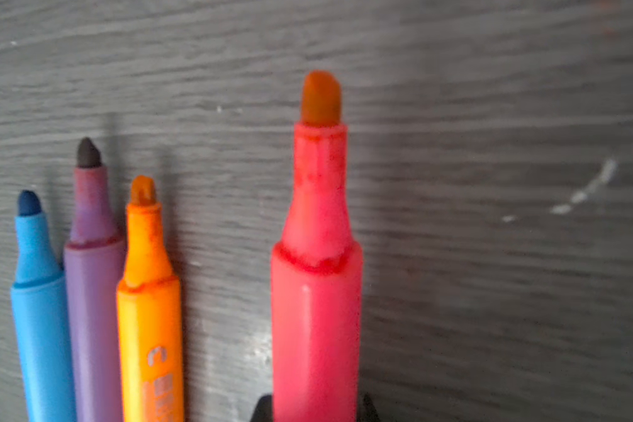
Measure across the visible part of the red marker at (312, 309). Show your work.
Physical size ≈ 1.4 cm
Opposite edges: (272, 309), (360, 309)
Size in pixels = 360 - 272 = 88 px
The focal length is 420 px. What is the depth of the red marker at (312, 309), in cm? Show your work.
Distance = focal length * physical size / size in pixels = 420 * 1.4 / 88 = 6.7 cm
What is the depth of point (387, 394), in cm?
9.3
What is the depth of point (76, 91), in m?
0.118
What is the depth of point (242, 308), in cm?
10.5
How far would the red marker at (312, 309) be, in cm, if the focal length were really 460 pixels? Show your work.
Distance = focal length * physical size / size in pixels = 460 * 1.4 / 88 = 7.3 cm
